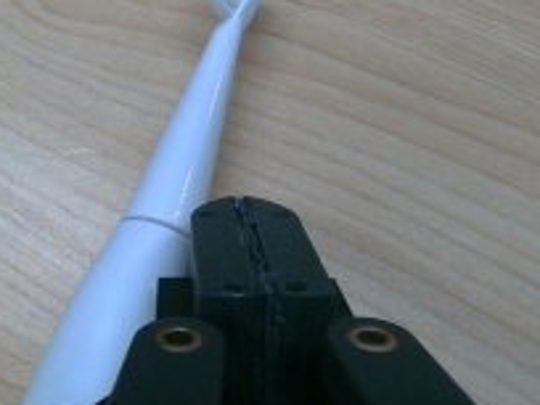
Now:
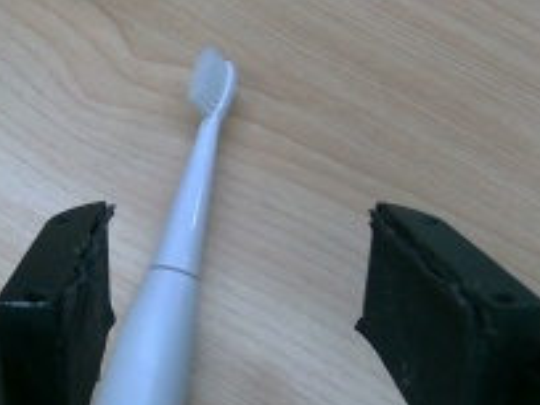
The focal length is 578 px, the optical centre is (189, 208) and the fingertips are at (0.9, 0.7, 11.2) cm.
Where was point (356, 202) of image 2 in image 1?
[427, 137]
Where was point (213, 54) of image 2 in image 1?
out of view
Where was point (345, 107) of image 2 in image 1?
[407, 15]
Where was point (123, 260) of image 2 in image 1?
[78, 221]
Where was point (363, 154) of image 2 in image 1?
[438, 75]
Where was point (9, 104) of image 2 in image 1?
out of view
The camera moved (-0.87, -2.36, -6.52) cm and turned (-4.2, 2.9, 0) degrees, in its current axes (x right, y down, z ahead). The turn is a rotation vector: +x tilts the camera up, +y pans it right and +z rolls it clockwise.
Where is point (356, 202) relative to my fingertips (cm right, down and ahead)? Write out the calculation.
Match in image 1: (427, 137)
Lens distortion: small
Without the rotation = (427, 137) rotated by (4.2, -2.9, 0) degrees = (396, 95)
Shift in y = 95 - 202 = -107 px
Pixels from centre = 95 - 208 = -113 px
Depth = (focal length × move down - pixels from centre × move ahead) / shift = (578 × (-2.36) - (-113) × (-6.52)) / (-107) = (-1364.08 - 736.76) / (-107) = -2100.84 / (-107) = 19.6 cm
Right of the camera = (x - centre x) × depth / focal length = (356 - 189) × 19.6 / 578 = 5.7 cm
Down from the camera = (y - centre y) × depth / focal length = (202 - 208) × 19.6 / 578 = -0.2 cm
Offset = (right, down, depth) - fingertips = (5.7, -0.2, 19.6) - (0.9, 0.7, 11.2) = (4.8, -0.9, 8.4) cm
Between the fingers? no
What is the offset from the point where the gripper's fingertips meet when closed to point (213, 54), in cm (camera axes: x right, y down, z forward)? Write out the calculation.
Match in image 1: out of view, so can't triangulate
Depth ≈ 21.3 cm
Right of the camera = (x - centre x) × depth / focal length = (213 - 189) × 21.3 / 578 = 0.9 cm
Down from the camera = (y - centre y) × depth / focal length = (54 - 208) × 21.3 / 578 = -5.7 cm
Offset = (right, down, depth) - fingertips = (0.9, -5.7, 21.3) - (0.9, 0.7, 11.2) = (0.0, -6.4, 10.1) cm
Between the fingers? no
